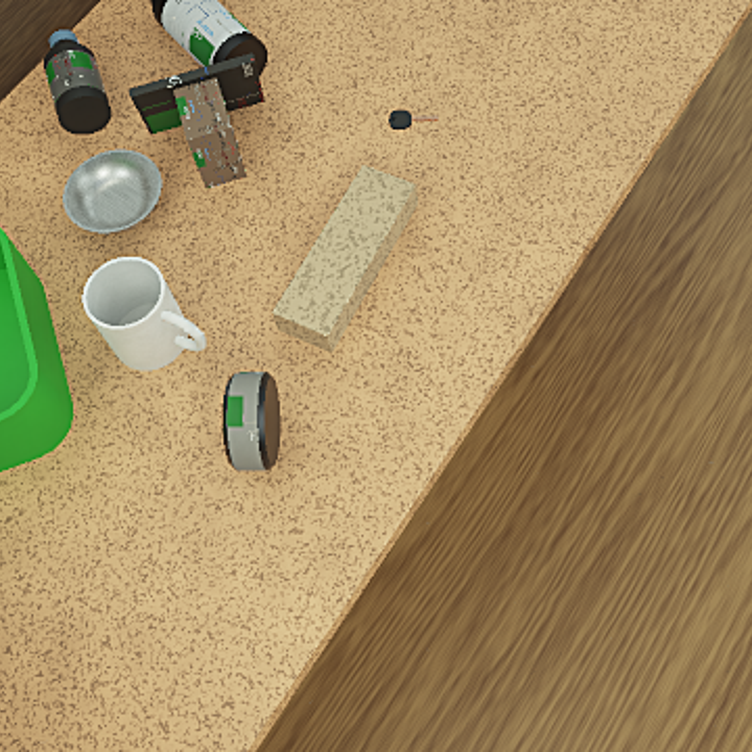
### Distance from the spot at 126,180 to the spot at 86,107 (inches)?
3 in

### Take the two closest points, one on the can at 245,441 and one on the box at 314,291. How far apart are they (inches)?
2 in

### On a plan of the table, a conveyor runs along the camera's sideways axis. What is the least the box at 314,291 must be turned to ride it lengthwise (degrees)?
63 degrees

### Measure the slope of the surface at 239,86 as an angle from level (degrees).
73 degrees

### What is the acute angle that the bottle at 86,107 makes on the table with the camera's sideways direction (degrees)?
70 degrees

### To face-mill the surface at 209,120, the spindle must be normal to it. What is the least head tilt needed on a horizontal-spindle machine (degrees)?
89 degrees

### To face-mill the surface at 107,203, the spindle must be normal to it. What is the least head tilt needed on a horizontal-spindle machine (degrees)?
89 degrees

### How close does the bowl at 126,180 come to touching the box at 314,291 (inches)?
7 in

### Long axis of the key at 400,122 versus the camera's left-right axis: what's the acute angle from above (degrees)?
2 degrees

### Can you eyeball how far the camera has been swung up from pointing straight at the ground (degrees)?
26 degrees

